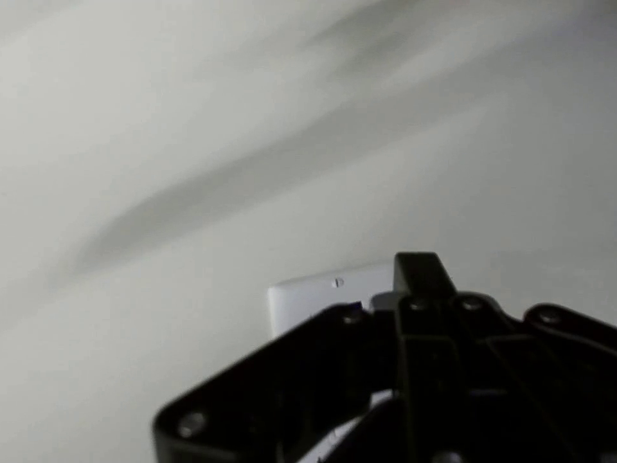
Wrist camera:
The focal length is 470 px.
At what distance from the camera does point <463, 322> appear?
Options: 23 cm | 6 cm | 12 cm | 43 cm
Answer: 12 cm
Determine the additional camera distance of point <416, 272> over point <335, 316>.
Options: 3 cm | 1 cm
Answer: 3 cm
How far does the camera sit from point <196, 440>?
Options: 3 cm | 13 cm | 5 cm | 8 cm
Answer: 8 cm
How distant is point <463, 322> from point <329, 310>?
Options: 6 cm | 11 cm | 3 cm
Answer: 3 cm
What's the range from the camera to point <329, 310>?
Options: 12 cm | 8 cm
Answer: 12 cm
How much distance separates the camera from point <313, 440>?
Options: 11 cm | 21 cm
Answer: 11 cm
